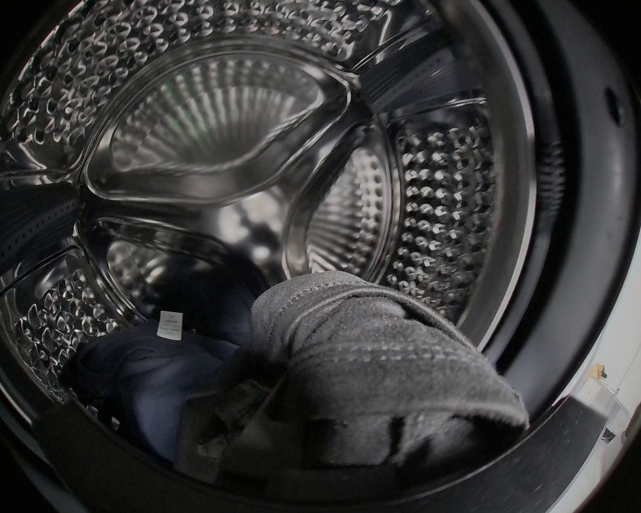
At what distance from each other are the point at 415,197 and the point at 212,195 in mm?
300

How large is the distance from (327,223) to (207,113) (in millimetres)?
218

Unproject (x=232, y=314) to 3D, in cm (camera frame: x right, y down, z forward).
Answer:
(-15.6, 10.3, 29.2)

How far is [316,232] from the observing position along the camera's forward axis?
0.255 m

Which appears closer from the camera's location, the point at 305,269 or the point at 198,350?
the point at 198,350

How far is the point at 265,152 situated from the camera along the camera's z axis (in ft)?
0.627

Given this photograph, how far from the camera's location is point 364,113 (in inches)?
9.35

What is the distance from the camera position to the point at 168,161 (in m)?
0.156

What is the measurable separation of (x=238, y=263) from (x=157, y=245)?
113 mm

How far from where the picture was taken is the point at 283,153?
19.8cm

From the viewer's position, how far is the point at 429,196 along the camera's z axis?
25.0 centimetres

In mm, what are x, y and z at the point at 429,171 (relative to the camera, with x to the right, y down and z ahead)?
(167, -130, 235)

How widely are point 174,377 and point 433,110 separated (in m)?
0.404

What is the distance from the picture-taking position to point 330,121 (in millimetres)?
218

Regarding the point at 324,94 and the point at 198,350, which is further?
the point at 324,94

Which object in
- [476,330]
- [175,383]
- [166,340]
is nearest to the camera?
[175,383]

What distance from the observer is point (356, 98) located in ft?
0.731
